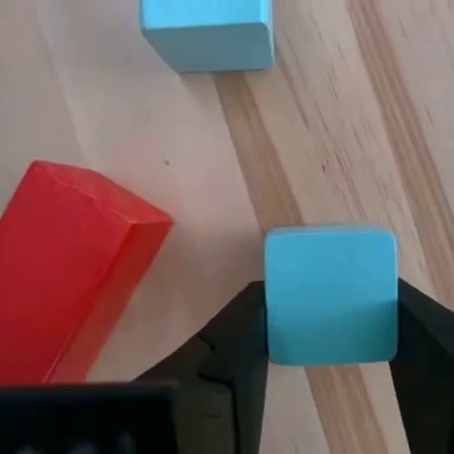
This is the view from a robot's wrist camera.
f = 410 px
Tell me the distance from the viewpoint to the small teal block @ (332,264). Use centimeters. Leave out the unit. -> 9.2
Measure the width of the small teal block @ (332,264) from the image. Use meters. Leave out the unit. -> 0.029
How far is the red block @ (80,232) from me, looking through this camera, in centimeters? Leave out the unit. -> 9.3
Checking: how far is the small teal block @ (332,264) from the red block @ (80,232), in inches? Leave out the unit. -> 2.3
